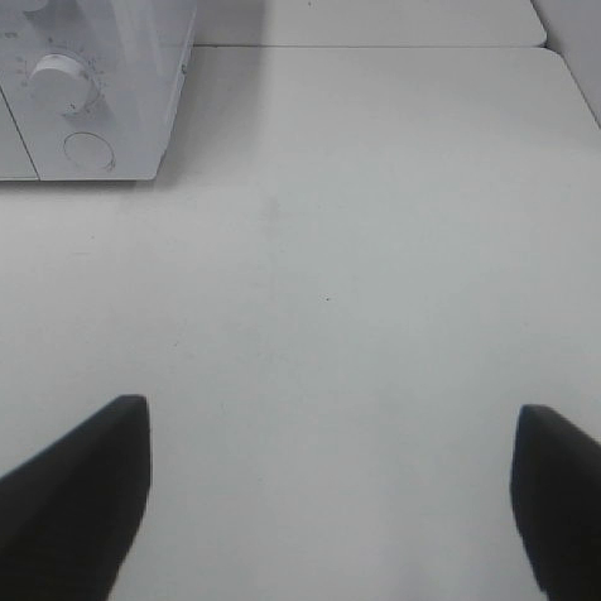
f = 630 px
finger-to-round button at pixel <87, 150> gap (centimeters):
42.6
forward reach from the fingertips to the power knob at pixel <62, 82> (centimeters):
34.3
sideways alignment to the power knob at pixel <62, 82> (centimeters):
17.6 left
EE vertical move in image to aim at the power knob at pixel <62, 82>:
up
